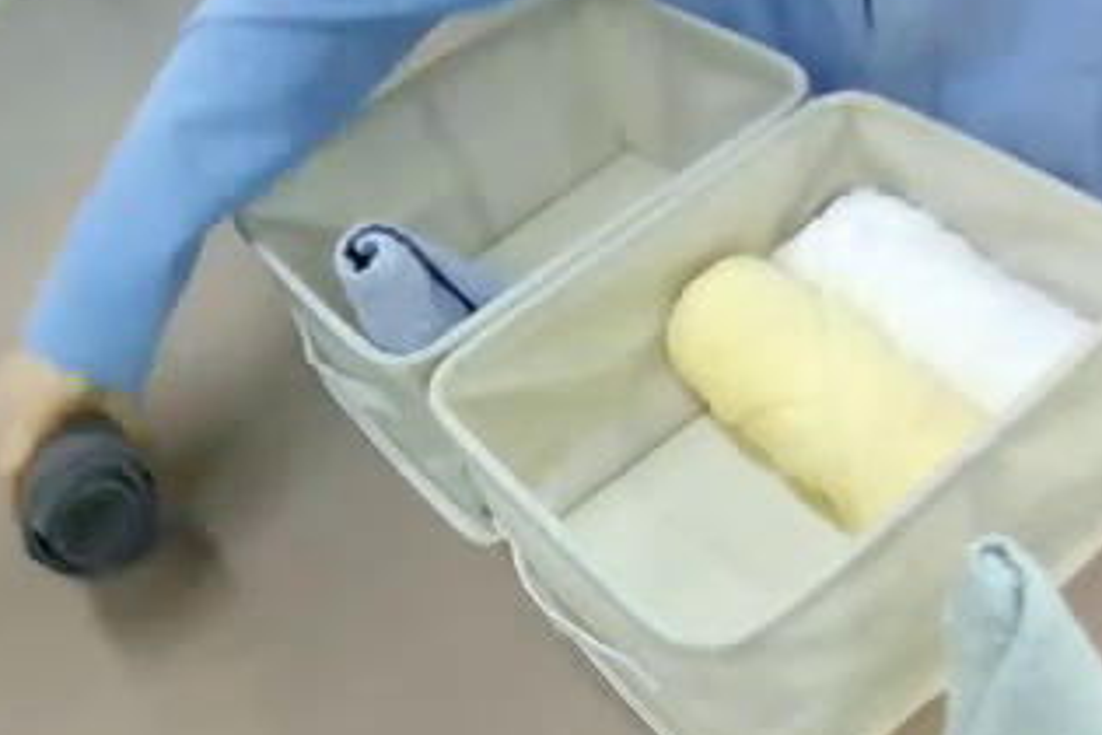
Q1. What's nearer the camera in this picture, the dark grey towel or the yellow roll?
A1. Pretty sure it's the yellow roll.

Q2. Width across the dark grey towel, please. Roughly is fine.
A2. Looks like 8 cm.

Q3. Find the real distance, not the image one, between the yellow roll at (795, 372) and the dark grey towel at (89, 512). Roughly is fine.
A3. 39 cm

